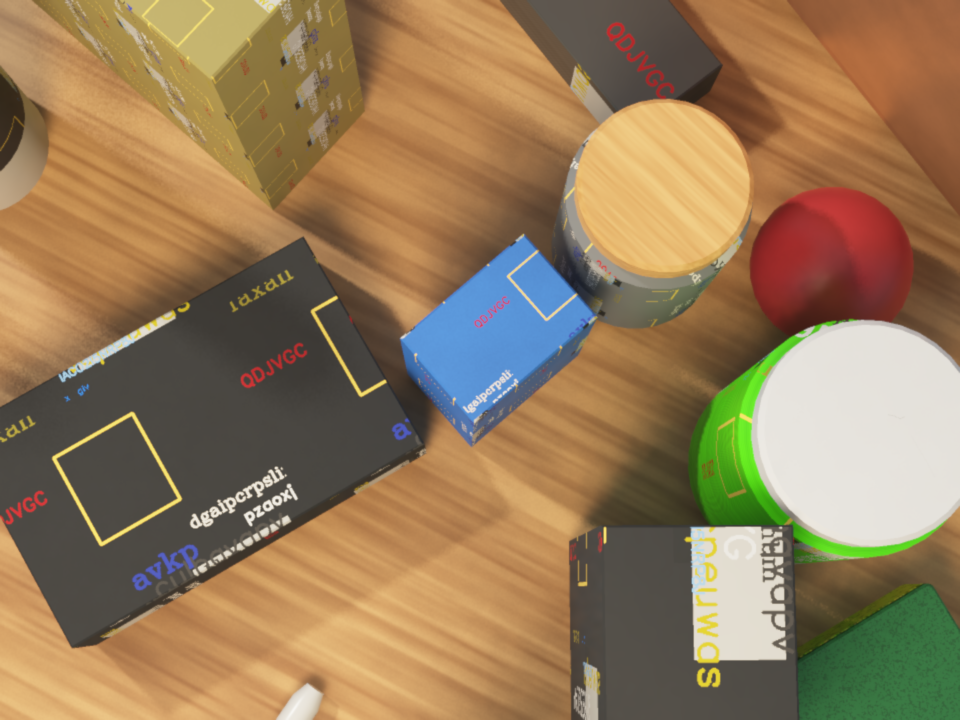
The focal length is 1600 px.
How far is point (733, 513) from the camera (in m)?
0.613
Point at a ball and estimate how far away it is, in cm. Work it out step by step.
Location: (830, 260)
Edges: (750, 270), (910, 247)
Apparent size = √((910 − 750)² + (270 − 247)²) = 162 px
Actual size ≈ 6.4 cm
Depth = focal length × actual size / apparent size = 1600 × 6.4 / 162 = 63.2 cm
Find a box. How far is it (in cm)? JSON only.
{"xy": [497, 340], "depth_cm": 59.5}
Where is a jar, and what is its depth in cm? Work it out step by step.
Location: (652, 211)
Edges: (577, 153), (720, 269)
Apparent size = √((720 − 577)² + (269 − 153)²) = 184 px
Actual size ≈ 7.0 cm
Depth = focal length × actual size / apparent size = 1600 × 7.0 / 184 = 60.9 cm
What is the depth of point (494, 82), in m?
0.711
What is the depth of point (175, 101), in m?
0.636
